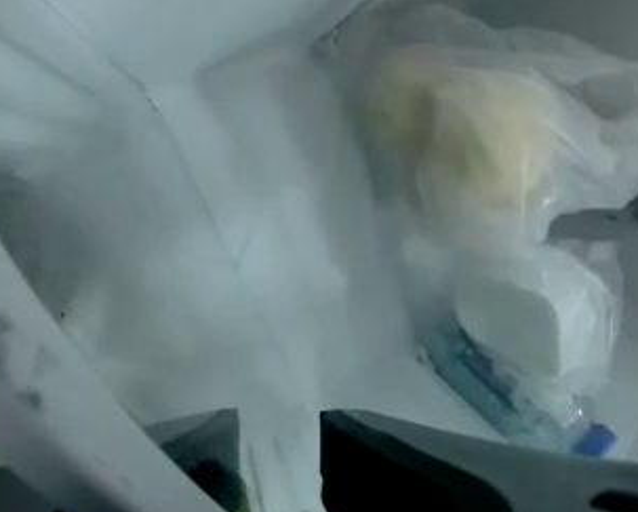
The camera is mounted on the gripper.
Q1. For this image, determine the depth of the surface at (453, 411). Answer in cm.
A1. 32.5

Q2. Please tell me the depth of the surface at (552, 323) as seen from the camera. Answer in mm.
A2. 178

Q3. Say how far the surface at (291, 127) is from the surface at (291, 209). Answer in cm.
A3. 7.8

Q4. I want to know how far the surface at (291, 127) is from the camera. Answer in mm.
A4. 283

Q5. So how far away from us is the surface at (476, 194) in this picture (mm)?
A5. 201

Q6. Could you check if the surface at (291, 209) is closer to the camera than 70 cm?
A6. Yes

